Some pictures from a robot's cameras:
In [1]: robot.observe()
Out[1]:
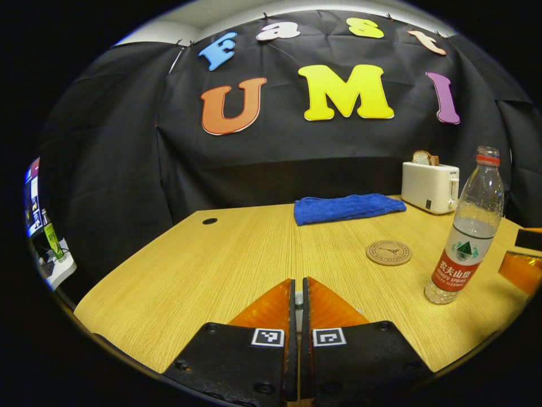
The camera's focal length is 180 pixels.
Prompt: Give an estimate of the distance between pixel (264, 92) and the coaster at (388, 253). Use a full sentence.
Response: The Euclidean distance from pixel (264, 92) to the coaster at (388, 253) measures 776 millimeters.

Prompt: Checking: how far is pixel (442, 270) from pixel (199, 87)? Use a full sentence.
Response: Going straight from pixel (442, 270) to pixel (199, 87) covers 1116 millimeters.

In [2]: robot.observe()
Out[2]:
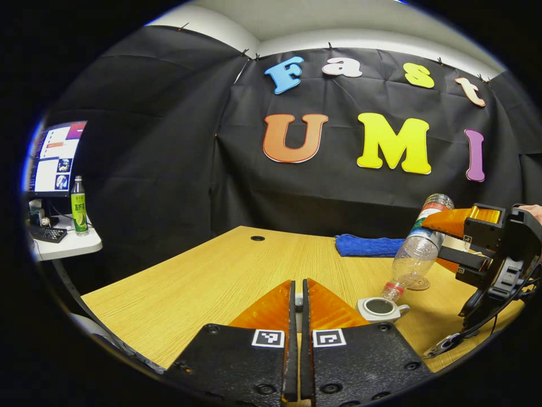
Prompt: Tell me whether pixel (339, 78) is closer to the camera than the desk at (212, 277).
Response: Nope.

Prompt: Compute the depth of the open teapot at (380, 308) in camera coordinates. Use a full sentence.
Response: Seen from the camera, the open teapot at (380, 308) lies at a depth of 163 millimeters.

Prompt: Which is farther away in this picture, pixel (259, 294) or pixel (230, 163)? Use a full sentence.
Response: Checking pixel (259, 294) against pixel (230, 163), the farther from the camera turns out to be pixel (230, 163).

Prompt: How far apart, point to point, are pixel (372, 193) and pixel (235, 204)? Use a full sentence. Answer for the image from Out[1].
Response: Measured point to point, pixel (372, 193) and pixel (235, 204) are 564 millimeters apart.

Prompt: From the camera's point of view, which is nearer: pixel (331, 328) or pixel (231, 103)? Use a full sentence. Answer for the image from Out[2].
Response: Of pixel (331, 328) and pixel (231, 103), the shallower in depth is pixel (331, 328).

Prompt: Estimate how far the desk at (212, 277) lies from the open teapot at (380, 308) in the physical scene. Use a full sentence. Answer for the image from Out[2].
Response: Going straight from the open teapot at (380, 308) to the desk at (212, 277) covers 321 millimeters.

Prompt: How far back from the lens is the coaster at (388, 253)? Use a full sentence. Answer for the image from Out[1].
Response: In camera coordinates, the coaster at (388, 253) has a depth of 264 millimeters.

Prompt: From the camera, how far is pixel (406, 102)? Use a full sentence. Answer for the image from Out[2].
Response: The distance from the camera to pixel (406, 102) is 582 millimeters.

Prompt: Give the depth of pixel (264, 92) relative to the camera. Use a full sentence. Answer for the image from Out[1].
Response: The estimated depth of pixel (264, 92) from the camera is 631 millimeters.

